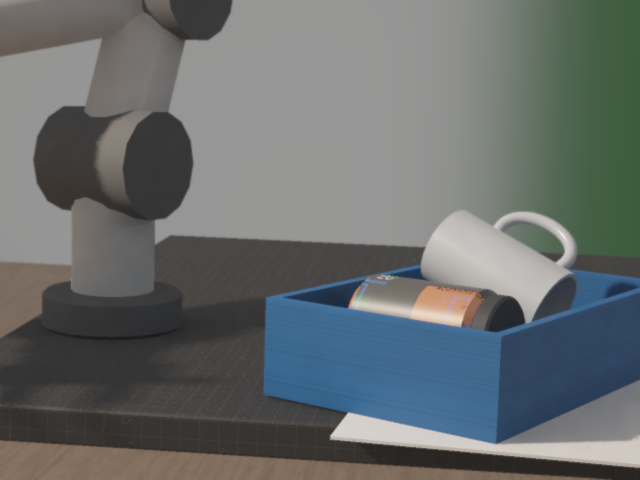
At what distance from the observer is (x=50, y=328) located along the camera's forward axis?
1258mm

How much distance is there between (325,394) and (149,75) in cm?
38.5

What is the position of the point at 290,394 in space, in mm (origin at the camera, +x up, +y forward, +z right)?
(-116, 1043, -22)

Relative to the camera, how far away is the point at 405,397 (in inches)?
38.71

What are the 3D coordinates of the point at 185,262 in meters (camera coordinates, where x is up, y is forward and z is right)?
(-0.027, 1.684, -0.163)

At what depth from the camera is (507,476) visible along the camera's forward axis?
10.505ft

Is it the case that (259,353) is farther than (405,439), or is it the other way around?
(259,353)

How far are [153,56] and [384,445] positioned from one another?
1.508ft

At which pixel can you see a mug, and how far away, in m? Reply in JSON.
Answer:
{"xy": [503, 262], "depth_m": 1.093}

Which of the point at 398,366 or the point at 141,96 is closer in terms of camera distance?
the point at 398,366

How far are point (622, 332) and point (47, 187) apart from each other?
20.90 inches

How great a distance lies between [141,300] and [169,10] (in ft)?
0.856

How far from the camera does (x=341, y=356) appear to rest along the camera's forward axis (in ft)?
3.322

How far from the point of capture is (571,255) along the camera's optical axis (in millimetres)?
1119

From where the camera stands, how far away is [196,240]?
1.871 m

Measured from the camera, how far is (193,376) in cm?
111.7

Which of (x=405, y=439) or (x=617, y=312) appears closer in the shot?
(x=405, y=439)

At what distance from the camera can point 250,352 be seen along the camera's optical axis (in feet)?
3.967
